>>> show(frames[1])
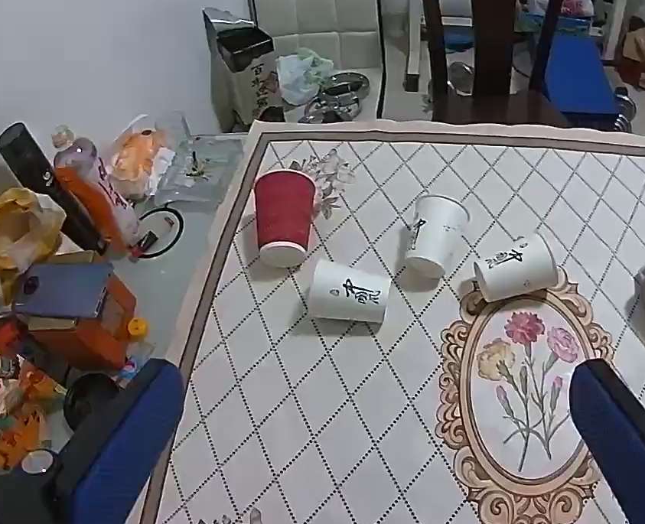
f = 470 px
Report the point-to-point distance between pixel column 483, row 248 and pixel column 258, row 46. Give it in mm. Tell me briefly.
Roughly 794 millimeters.
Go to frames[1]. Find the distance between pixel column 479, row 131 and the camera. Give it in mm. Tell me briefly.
719 millimeters from the camera.
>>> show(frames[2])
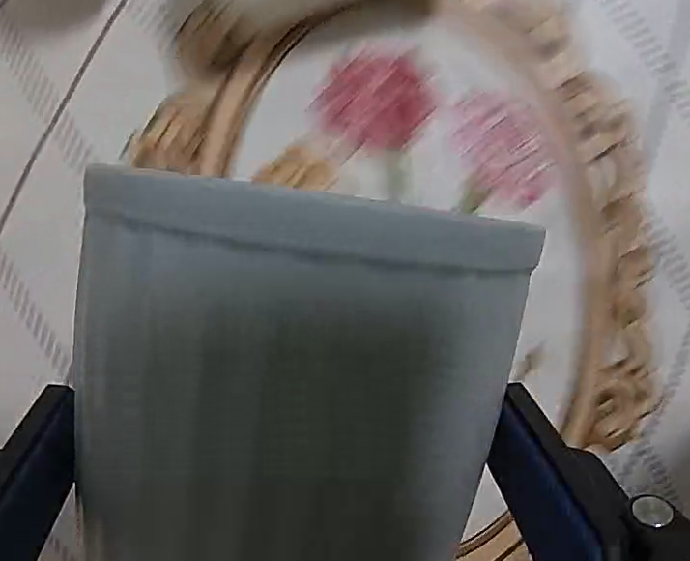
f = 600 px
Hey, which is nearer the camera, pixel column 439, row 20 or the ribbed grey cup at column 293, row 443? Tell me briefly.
The ribbed grey cup at column 293, row 443 is nearer the lens.
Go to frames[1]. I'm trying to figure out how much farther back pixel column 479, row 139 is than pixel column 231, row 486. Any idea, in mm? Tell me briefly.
Around 236 millimeters, I think.
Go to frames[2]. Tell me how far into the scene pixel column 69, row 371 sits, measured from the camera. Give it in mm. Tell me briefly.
220 millimeters.
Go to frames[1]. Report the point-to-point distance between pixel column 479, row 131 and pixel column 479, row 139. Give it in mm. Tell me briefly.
Somewhere around 21 millimeters.
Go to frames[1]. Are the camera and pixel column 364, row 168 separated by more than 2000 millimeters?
No
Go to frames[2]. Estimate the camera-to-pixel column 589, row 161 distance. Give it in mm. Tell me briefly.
229 millimeters from the camera.
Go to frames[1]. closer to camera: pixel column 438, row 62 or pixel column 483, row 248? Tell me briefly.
Pixel column 483, row 248 is closer to the camera.
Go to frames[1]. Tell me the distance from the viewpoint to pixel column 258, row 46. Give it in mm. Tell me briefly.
Close to 1069 millimeters.
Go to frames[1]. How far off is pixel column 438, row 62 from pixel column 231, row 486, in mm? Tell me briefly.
About 1186 millimeters.
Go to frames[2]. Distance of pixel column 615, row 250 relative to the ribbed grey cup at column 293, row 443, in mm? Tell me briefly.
Approximately 199 millimeters.
